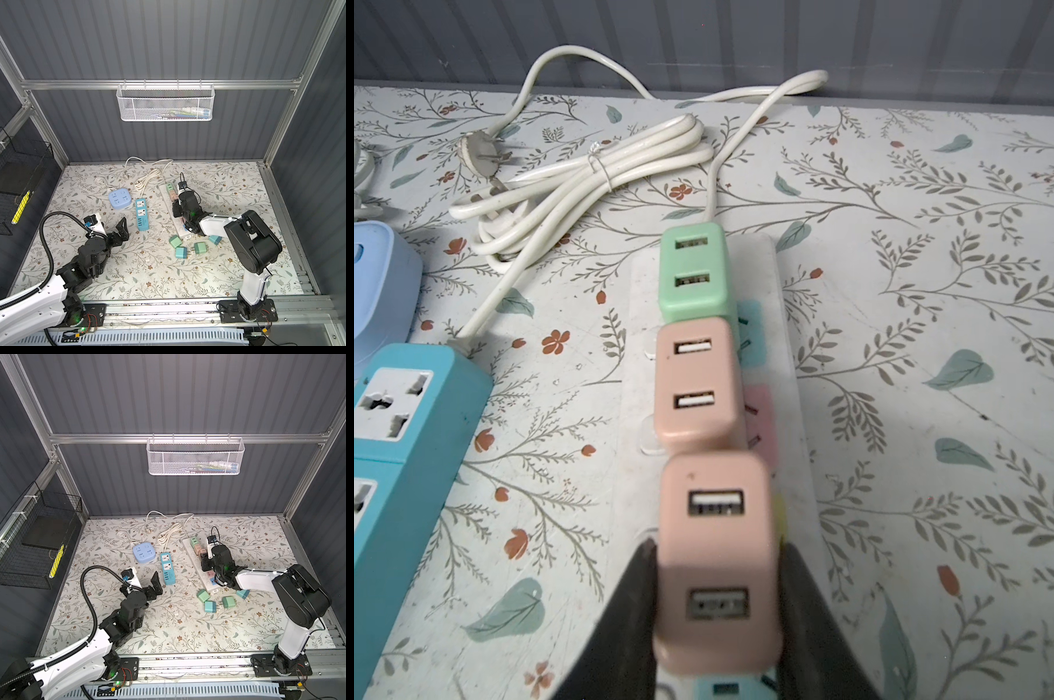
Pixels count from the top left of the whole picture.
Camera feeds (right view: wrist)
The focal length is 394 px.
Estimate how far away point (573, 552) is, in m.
0.172
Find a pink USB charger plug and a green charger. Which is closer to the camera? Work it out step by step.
Pink USB charger plug: pixel (712, 503), depth ≈ 9.1 cm
Green charger: pixel (693, 272), depth ≈ 14.2 cm
Compare the depths: 9.1 < 14.2
Answer: pink USB charger plug
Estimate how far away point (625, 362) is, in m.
0.183
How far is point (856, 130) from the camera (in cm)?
29.1
